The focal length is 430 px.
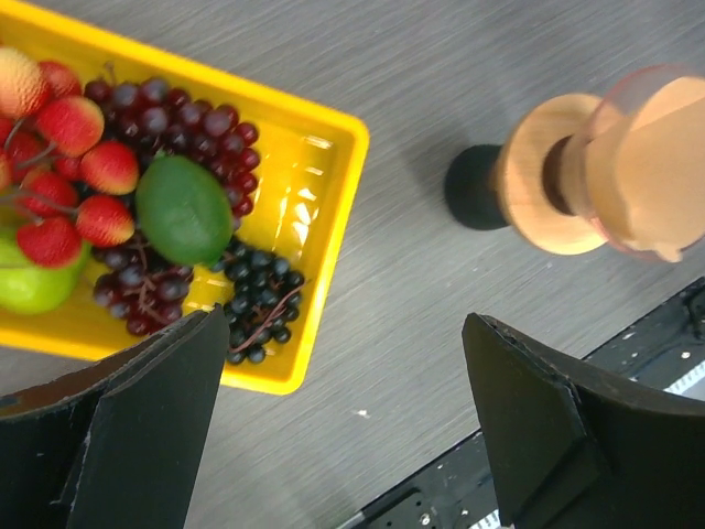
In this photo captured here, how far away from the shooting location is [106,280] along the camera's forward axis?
13.62 inches

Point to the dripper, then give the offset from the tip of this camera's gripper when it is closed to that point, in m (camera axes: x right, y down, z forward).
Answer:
[545,176], offset (0.145, -0.084, 0.167)

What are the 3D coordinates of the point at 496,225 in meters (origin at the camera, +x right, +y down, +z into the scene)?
(0.144, -0.042, 0.436)

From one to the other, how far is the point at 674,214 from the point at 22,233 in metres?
0.412

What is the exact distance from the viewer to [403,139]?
43.5 centimetres

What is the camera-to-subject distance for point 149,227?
1.023 ft

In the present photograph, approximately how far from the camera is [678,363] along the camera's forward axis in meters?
0.556

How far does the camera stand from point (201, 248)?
0.324m

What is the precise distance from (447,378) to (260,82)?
363 millimetres

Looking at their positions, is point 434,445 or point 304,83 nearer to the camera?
point 304,83

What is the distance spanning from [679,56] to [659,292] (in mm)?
279

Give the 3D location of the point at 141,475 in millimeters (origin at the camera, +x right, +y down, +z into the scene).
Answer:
(-43, 43, 88)

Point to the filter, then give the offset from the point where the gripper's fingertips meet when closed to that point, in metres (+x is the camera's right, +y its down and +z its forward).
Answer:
(655,160), offset (0.166, -0.076, 0.081)

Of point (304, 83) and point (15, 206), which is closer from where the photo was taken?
point (15, 206)

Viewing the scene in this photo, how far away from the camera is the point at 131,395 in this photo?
83mm

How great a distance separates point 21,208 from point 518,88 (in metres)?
0.462

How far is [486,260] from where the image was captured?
47.6 cm

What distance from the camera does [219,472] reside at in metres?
0.440
